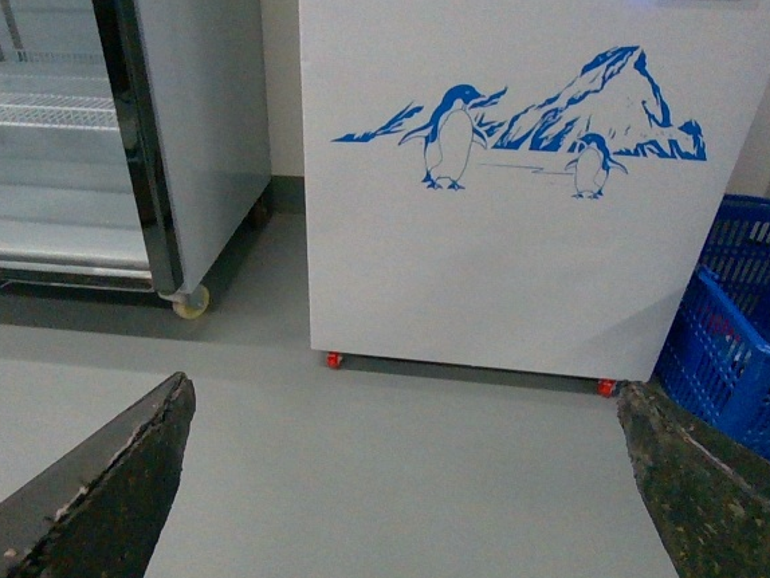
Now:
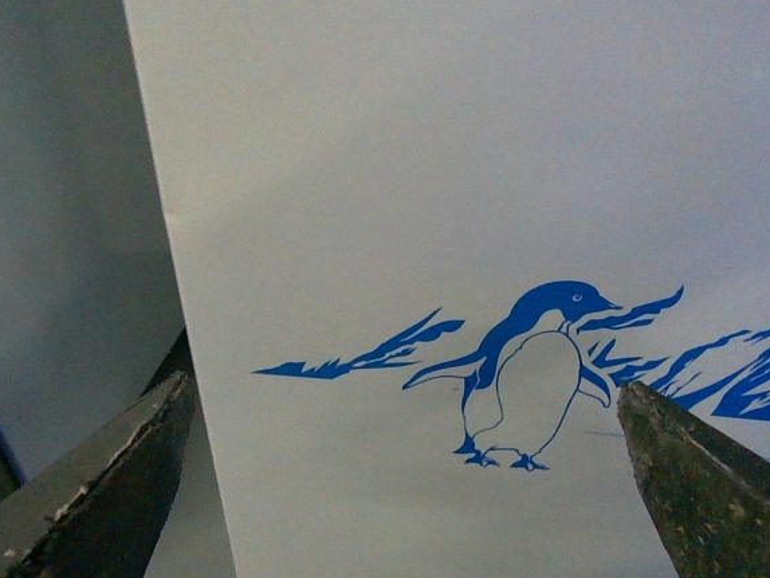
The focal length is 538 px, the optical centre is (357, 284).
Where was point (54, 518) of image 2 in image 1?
on the gripper
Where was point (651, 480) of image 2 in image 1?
on the gripper
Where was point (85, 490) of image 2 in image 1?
on the gripper
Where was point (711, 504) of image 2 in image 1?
on the gripper
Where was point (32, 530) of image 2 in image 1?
on the gripper
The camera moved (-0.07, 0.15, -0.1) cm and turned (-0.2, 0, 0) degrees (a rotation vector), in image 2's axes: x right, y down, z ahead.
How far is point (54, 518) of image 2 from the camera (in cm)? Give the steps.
In image 1: it moves with the camera, so can't triangulate
Depth ≈ 6.4 cm
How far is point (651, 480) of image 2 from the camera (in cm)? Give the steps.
In image 1: it moves with the camera, so can't triangulate
Depth ≈ 9.0 cm
